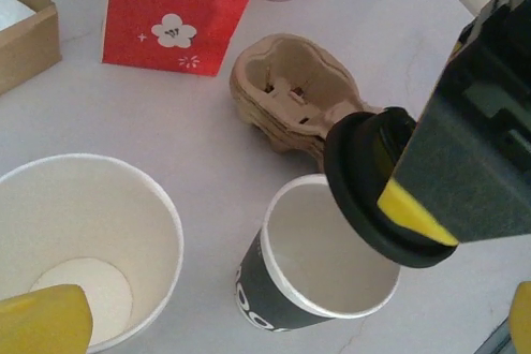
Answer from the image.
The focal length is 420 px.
Tool tip moves 8in along its heading. Still short of the brown pulp cup carrier at (290, 89) afterwards? yes
